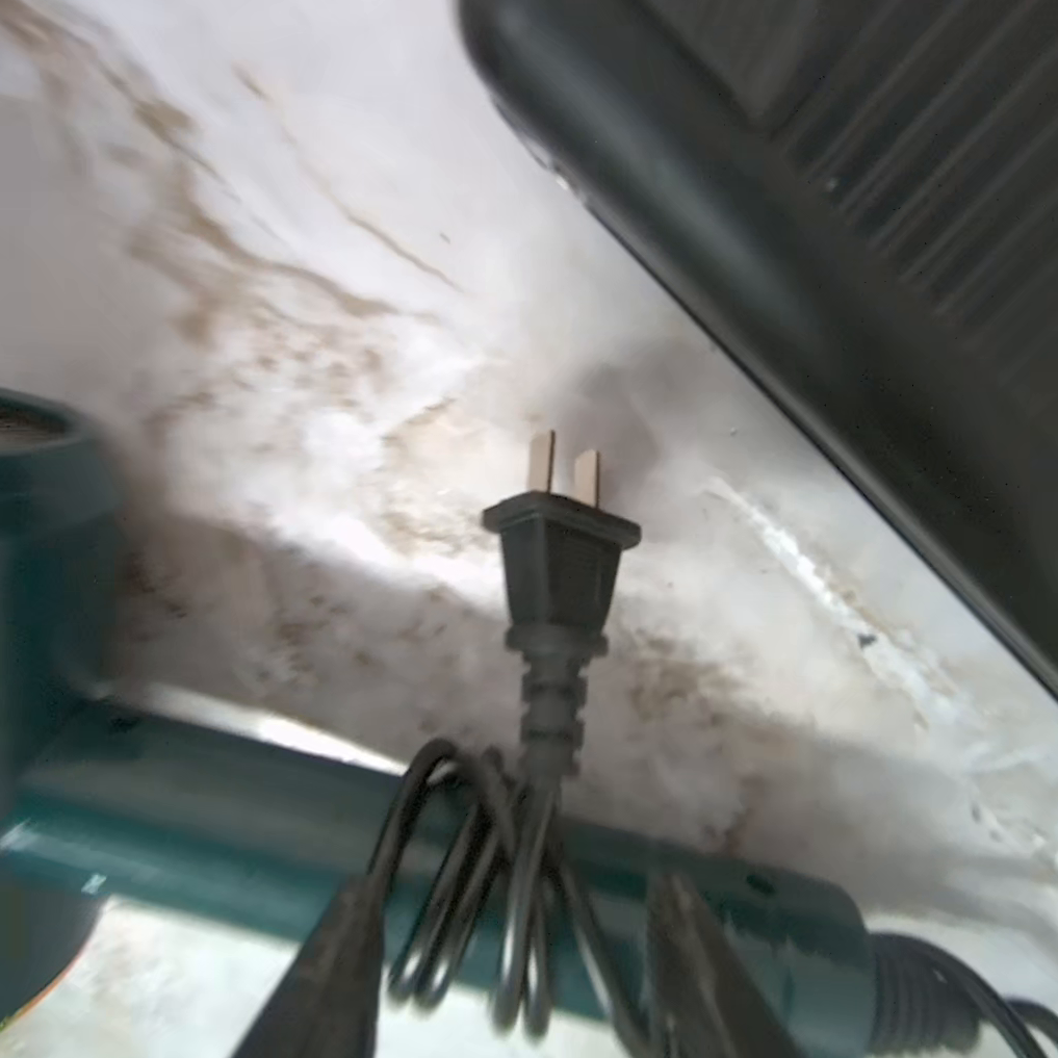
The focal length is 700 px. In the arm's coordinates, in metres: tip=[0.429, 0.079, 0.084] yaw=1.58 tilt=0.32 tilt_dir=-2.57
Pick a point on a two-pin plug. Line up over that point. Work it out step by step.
Two-pin plug: at (559, 561)
Spot straight below the gripper: (547, 799)
Error right in the picture ~ 0.000 m
Error up in the picture ~ 0.037 m
Picture right, in the arm's axes = (cos(yaw), sin(yaw)) = (cos(1.58), sin(1.58)) = (-0.009, 1.000)
Picture up, in the arm's axes = (-sin(yaw), cos(yaw)) = (-1.000, -0.009)
Move = error right * picture right + error up * picture up = 0.000 * (-0.009, 1.000) + 0.037 * (-1.000, -0.009) = (-0.037, 0.000) m
New position = tip + move = (0.429, 0.079) + (-0.037, 0.000) = (0.392, 0.079) m
Length of the move = sqrt((-0.037)**2 + 0.000**2) = 0.037 m
Lined up to begin with (within 0.02 m)? 0.037 >= 0.02, so no
